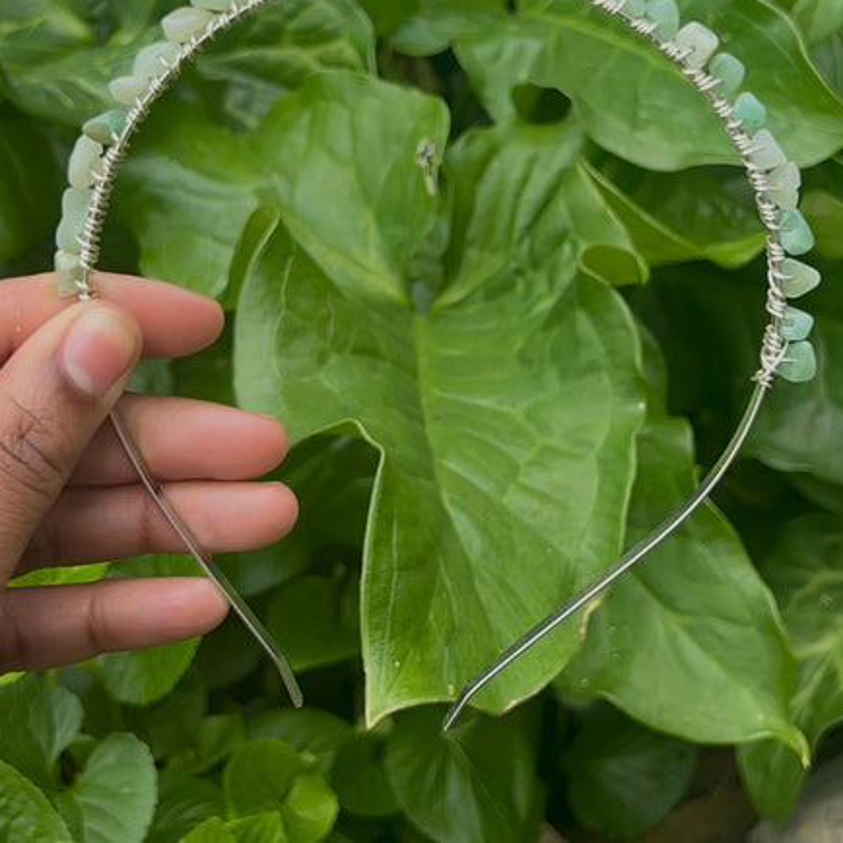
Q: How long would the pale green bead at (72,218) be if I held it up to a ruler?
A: 1.3 centimeters
